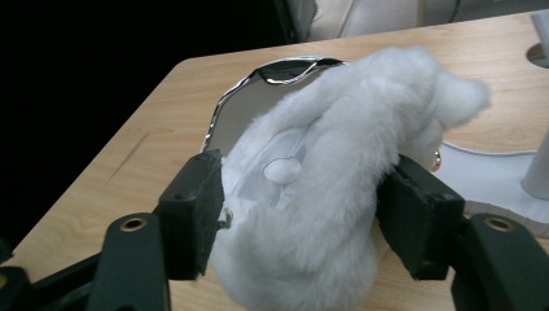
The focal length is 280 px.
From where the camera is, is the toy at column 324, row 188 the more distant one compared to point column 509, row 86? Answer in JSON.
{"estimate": false}

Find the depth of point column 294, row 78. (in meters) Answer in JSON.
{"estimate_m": 0.182}

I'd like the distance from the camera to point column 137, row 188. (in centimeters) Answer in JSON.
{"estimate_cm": 34.5}

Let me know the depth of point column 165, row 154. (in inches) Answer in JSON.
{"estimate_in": 14.6}

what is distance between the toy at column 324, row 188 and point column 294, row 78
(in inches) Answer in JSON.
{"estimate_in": 4.5}

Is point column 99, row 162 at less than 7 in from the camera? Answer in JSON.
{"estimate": false}

